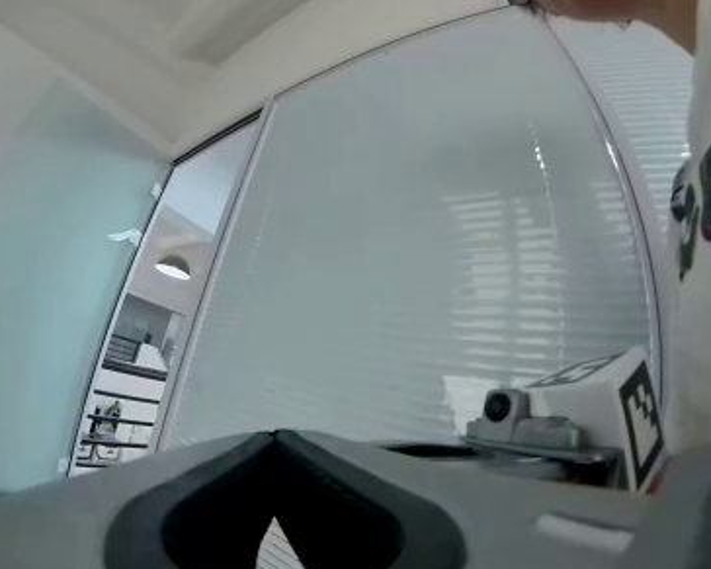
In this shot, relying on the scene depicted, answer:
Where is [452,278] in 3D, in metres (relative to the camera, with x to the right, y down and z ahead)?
(0.185, -0.011, 0.570)

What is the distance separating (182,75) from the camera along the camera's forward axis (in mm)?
1754

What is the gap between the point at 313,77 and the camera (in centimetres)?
111.5

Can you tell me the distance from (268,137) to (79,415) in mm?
1743

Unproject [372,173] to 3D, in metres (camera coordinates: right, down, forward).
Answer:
(0.051, -0.290, 0.757)

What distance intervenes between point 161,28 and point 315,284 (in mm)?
2600

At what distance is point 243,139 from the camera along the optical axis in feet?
4.64

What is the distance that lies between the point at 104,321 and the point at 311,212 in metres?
1.39

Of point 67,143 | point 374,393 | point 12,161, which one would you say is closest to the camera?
point 374,393

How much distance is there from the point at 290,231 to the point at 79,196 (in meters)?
1.36

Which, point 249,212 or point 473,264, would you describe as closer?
point 473,264

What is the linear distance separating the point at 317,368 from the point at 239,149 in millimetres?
1411

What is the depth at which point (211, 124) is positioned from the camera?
57.11 inches

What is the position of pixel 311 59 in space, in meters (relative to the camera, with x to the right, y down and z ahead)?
(-0.150, -1.060, 1.183)

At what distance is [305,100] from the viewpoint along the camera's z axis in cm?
105.9

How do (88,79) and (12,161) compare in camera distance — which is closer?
(12,161)

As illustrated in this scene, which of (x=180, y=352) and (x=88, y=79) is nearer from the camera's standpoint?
(x=180, y=352)

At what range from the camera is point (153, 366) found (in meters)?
1.89

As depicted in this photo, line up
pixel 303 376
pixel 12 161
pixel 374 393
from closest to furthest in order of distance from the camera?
pixel 374 393 < pixel 303 376 < pixel 12 161

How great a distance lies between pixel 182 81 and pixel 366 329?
2.45m

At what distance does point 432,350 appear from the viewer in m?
0.53

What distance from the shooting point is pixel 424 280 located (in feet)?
1.94

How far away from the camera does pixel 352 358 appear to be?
1.931 ft
